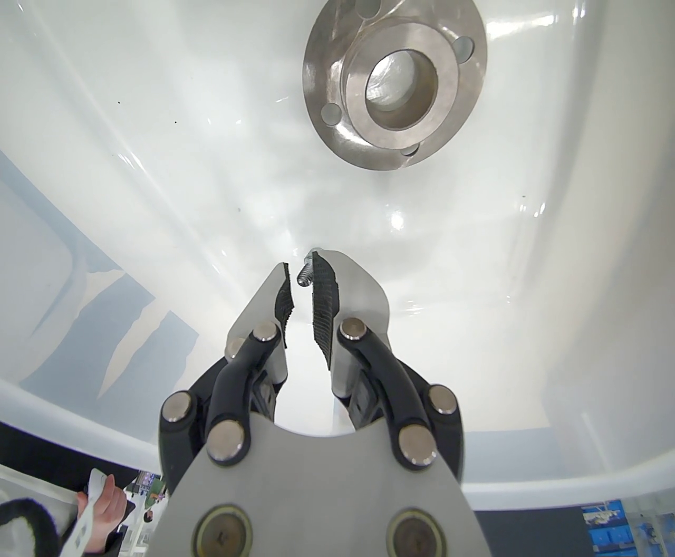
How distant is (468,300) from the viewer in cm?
15.4

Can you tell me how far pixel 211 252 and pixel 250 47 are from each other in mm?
104

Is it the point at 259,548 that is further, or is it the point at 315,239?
the point at 315,239

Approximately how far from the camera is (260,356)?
3.12 inches

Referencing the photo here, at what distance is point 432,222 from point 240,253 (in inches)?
4.13

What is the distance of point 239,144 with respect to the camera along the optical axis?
103mm

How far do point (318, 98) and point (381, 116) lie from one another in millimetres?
22

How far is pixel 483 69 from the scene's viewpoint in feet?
0.228

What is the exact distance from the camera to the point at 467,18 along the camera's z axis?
62 millimetres

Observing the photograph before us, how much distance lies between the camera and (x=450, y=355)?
205mm

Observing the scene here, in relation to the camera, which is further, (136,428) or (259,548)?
(136,428)

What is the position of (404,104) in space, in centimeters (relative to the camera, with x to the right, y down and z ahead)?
(2.6, -5.2, 7.7)

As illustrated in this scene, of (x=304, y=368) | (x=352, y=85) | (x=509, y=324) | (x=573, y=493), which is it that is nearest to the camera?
(x=352, y=85)

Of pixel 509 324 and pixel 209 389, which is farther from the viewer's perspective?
pixel 509 324

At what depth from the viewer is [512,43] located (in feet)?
0.228

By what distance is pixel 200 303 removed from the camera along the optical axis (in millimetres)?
188

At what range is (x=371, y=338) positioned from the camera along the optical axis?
8.4cm

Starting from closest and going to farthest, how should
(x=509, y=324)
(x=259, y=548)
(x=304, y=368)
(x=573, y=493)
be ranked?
(x=259, y=548), (x=573, y=493), (x=509, y=324), (x=304, y=368)

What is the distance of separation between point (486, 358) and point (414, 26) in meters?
0.226

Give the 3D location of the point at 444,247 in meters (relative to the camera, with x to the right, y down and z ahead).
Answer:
(0.062, -0.011, 0.128)

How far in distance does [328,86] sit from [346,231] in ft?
0.211

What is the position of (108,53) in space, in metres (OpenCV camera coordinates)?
(-0.076, -0.078, 0.084)
